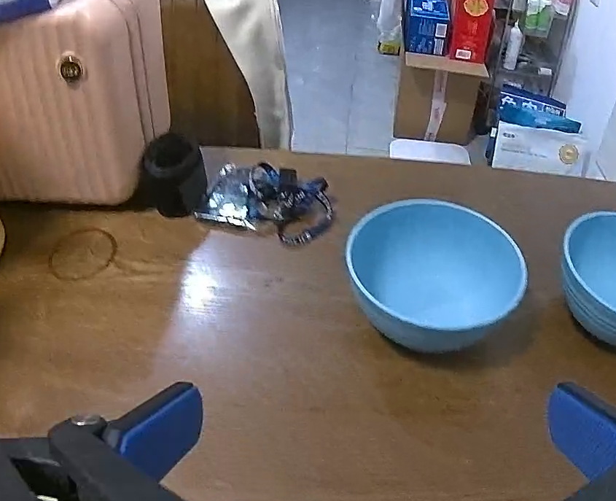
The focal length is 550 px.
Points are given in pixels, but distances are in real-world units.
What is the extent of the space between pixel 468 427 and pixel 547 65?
1938 millimetres

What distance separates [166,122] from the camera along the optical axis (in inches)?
24.89

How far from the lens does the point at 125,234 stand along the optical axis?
0.567 m

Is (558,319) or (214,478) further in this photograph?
(558,319)

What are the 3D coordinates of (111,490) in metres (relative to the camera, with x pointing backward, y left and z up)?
(-0.072, 0.030, -0.035)

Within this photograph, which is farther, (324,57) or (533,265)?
(324,57)

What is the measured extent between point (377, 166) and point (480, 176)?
13.0 cm

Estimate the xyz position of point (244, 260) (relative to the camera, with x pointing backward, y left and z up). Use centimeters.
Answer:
(-54.0, 6.3, -1.0)

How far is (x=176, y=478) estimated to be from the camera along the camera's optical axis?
375mm

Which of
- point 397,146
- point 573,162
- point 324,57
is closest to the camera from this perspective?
point 573,162

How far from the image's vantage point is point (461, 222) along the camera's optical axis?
487 millimetres

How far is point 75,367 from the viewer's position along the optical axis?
1.456ft

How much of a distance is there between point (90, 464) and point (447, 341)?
359 mm

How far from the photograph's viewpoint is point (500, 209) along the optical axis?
0.603 m

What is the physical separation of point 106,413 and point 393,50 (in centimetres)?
260.7

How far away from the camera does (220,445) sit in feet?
1.303

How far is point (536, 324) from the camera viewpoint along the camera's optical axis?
0.478 meters

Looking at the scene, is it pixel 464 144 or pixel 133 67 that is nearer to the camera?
pixel 133 67

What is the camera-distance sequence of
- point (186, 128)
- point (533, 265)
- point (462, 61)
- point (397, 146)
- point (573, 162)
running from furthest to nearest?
point (397, 146)
point (462, 61)
point (573, 162)
point (186, 128)
point (533, 265)

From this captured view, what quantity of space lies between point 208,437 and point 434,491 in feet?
0.577

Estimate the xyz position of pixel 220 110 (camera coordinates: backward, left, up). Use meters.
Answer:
(-0.781, 0.132, 0.205)

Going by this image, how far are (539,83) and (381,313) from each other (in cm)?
194.0

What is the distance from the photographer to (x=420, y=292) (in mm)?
495
